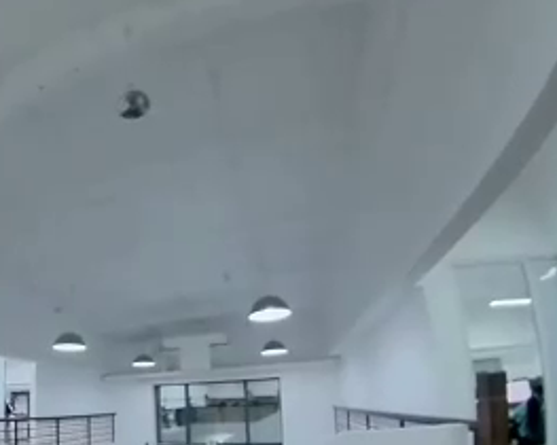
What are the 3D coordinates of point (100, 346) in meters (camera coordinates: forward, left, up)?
(5.568, 3.575, -2.401)

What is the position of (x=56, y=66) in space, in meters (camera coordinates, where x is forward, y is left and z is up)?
(2.024, 1.411, 1.254)

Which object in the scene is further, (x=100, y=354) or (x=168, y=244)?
(x=100, y=354)

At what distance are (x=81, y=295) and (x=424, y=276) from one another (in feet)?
15.23

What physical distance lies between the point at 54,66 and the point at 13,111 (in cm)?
52.9

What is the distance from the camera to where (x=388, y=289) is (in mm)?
3415

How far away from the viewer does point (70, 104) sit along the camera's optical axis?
2.27 m

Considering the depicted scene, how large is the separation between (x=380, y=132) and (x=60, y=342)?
442.2 cm

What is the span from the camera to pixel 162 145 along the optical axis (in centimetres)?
287.9

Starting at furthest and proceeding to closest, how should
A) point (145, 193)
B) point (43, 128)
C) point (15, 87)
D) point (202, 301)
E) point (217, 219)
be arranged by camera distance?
point (202, 301) > point (217, 219) > point (145, 193) > point (43, 128) > point (15, 87)

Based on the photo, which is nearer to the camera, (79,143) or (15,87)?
(15,87)

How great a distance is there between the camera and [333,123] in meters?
3.17

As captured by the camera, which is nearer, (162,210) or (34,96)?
(34,96)

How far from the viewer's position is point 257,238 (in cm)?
427.0

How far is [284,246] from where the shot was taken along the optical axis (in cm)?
453.7

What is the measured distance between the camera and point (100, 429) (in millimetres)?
4678

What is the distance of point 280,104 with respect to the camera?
289.9 cm

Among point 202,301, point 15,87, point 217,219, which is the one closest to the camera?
point 15,87

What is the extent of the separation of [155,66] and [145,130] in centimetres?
58.0

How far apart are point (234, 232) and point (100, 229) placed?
1616 mm

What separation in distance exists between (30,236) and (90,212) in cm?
89.5

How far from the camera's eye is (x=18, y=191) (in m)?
2.65

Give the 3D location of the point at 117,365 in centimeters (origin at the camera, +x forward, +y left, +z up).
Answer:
(559.8, 322.3, -283.9)
